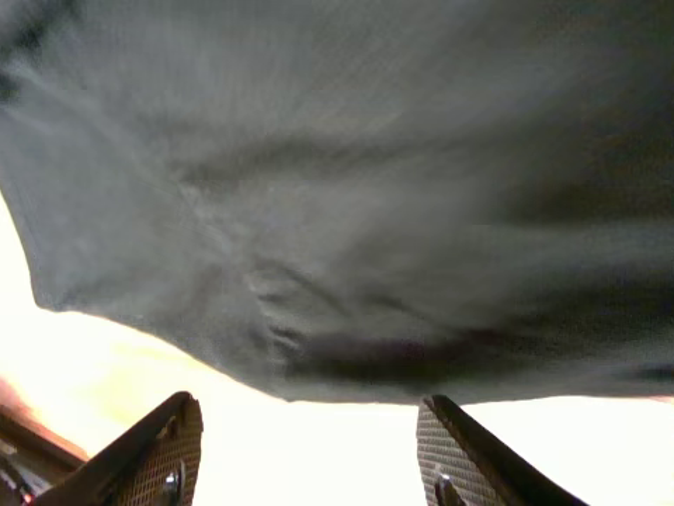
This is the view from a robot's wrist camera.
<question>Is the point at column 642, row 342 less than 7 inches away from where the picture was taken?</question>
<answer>Yep</answer>
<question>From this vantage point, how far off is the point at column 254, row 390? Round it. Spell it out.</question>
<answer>Eight inches</answer>
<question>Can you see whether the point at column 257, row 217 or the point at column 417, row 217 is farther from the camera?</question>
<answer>The point at column 257, row 217</answer>
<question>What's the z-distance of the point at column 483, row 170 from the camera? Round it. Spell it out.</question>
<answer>Five inches</answer>
